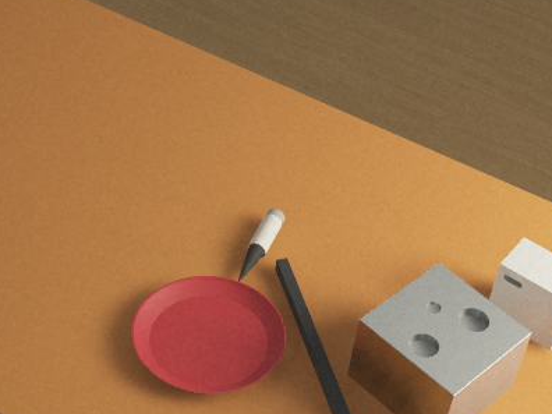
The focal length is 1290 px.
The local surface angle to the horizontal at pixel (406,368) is 89°.
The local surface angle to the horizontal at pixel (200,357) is 0°.
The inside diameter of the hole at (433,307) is 1.3 cm.
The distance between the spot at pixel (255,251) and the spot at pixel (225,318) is 7.7 cm.
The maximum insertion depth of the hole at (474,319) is 0.9 cm.
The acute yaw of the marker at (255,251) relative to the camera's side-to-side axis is 69°.
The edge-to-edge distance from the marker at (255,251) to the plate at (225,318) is 0.6 cm.
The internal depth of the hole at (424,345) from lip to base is 0.9 cm.
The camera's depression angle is 44°.
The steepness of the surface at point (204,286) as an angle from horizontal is 36°.
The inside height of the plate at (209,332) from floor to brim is 1.0 cm.
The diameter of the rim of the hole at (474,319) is 2.6 cm.
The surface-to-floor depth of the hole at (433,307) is 0.3 cm.
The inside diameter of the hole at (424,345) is 2.5 cm.
